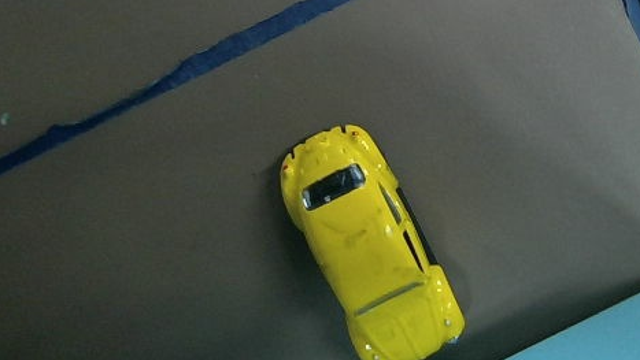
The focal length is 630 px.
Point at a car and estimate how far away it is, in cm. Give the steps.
Location: (367, 251)
Edge pixels: (314, 134), (423, 358)
Size in pixels = √((423 - 314)² + (358 - 134)²) = 249 px
True size ≈ 10.2 cm
Depth = focal length × true size / size in pixels = 630 × 10.2 / 249 = 25.8 cm
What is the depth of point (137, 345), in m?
0.28
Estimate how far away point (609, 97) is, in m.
0.29
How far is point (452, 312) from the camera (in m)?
0.26
